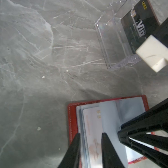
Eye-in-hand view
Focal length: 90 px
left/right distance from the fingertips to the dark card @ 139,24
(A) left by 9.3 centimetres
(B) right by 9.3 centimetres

B

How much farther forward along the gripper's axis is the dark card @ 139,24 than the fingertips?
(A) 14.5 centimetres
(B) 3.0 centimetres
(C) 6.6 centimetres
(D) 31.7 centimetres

A

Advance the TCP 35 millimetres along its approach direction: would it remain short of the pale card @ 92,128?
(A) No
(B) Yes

B

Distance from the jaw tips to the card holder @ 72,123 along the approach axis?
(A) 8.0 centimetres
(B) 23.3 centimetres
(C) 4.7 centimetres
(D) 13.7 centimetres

C

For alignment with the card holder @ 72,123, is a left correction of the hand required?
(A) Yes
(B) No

A

